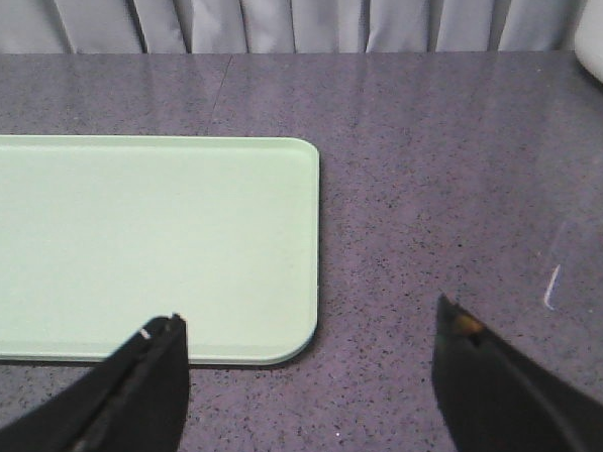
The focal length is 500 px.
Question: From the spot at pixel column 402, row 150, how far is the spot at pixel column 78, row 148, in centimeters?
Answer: 32.9 cm

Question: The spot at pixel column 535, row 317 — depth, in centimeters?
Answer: 34.1 cm

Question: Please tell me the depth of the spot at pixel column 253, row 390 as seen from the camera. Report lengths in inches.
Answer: 11.9 in

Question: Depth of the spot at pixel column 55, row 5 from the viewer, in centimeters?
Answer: 68.5 cm

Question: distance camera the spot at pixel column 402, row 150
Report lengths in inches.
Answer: 19.8 in

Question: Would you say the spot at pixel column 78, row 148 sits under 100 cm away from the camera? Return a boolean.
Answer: True

